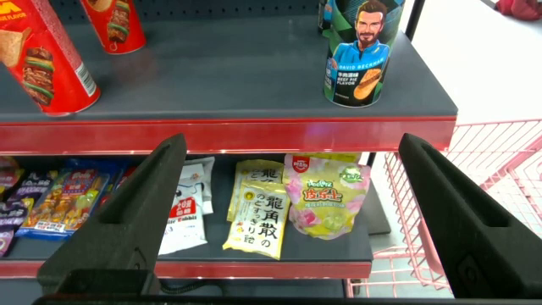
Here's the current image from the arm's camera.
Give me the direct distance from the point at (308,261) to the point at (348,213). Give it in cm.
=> about 14.7 cm
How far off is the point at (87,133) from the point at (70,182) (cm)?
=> about 57.4 cm
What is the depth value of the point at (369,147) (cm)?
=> about 32.2 cm
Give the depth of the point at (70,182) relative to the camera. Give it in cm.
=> about 76.6 cm
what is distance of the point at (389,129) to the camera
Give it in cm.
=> about 31.4 cm
